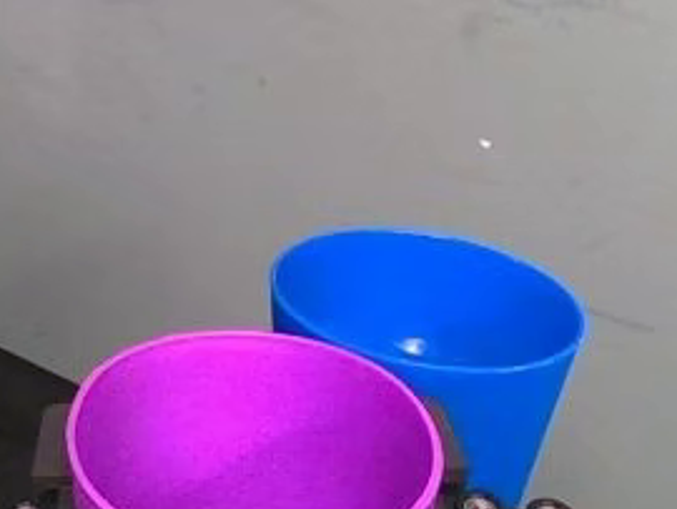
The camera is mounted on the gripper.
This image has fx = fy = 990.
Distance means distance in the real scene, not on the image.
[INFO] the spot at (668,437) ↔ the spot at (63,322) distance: 20.2 in
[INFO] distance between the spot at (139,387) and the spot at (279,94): 20.5 in
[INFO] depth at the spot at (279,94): 26.2 in
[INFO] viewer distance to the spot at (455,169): 24.7 in
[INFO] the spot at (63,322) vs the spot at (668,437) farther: The spot at (63,322)
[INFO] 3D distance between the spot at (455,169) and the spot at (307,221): 4.9 in
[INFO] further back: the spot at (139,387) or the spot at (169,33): The spot at (169,33)
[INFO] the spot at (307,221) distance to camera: 27.7 in
